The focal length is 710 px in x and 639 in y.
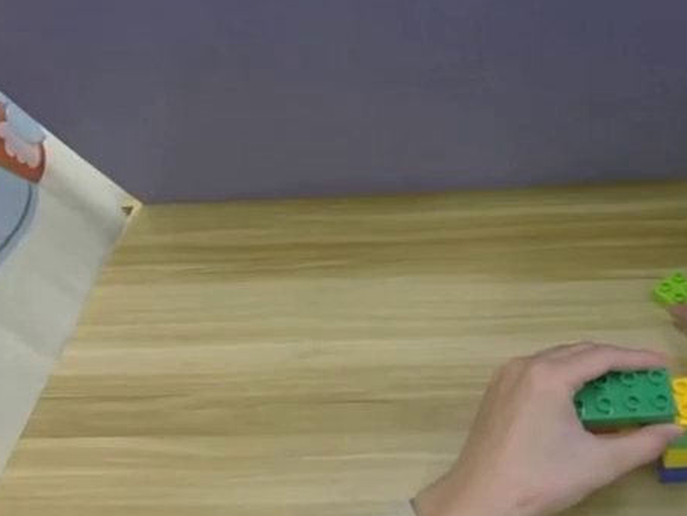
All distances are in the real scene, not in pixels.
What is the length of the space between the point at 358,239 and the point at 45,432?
1.036 feet

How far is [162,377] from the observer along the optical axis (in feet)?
2.190

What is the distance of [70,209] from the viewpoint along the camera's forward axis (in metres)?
0.748

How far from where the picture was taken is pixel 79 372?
2.279ft

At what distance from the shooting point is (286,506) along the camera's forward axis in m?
0.571

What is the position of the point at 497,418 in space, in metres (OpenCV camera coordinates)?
(0.085, 0.099, 0.395)

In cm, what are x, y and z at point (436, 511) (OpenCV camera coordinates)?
(5.1, 15.0, 39.2)

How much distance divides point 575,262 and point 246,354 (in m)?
0.303

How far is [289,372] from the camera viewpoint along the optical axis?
0.639 metres

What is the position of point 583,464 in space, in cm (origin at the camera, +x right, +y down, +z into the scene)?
(12.8, 12.3, 37.4)

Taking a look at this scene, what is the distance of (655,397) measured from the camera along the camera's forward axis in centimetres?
39.2

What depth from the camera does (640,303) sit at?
1.905ft

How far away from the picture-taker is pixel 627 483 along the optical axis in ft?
1.682

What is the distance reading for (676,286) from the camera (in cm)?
56.7
